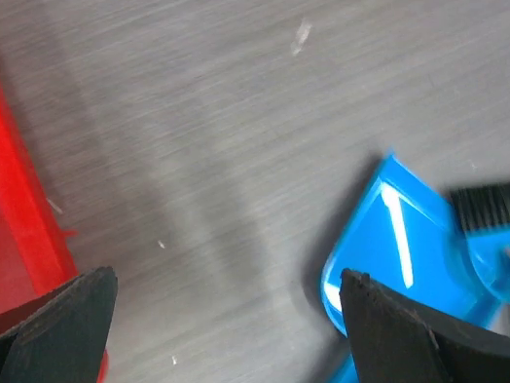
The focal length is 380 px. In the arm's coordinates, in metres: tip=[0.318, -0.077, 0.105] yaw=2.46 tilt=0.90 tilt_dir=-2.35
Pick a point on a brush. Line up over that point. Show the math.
Brush: pixel (507, 229)
Going straight down, the gripper lands at: (213, 262)
Error right in the image ≈ 0.198 m
Error up in the image ≈ 0.020 m
Image right, in the arm's axes = (cos(yaw), sin(yaw)) = (cos(2.46), sin(2.46)) = (-0.777, 0.630)
Image up, in the arm's axes = (-sin(yaw), cos(yaw)) = (-0.630, -0.777)
Move = error right × image right + error up × image up = 0.198 × (-0.777, 0.630) + 0.020 × (-0.630, -0.777) = (-0.166, 0.109) m
Target = tip + move = (0.318, -0.077) + (-0.166, 0.109) = (0.152, 0.032) m
Distance to move = √((-0.166)² + 0.109²) = 0.199 m
Lined up to begin with (within 0.02 m)? 0.199 ≥ 0.02, so no
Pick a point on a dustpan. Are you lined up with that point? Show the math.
Dustpan: pixel (391, 244)
Going straight down, the gripper lands at: (213, 262)
Error right in the image ≈ 0.120 m
Error up in the image ≈ 0.011 m
Image right, in the arm's axes = (cos(yaw), sin(yaw)) = (cos(2.46), sin(2.46)) = (-0.777, 0.630)
Image up, in the arm's axes = (-sin(yaw), cos(yaw)) = (-0.630, -0.777)
Move = error right × image right + error up × image up = 0.120 × (-0.777, 0.630) + 0.011 × (-0.630, -0.777) = (-0.100, 0.067) m
Target = tip + move = (0.318, -0.077) + (-0.100, 0.067) = (0.218, -0.010) m
Distance to move = √((-0.100)² + 0.067²) = 0.120 m
Lined up (within 0.02 m)? 0.120 ≥ 0.02, so no
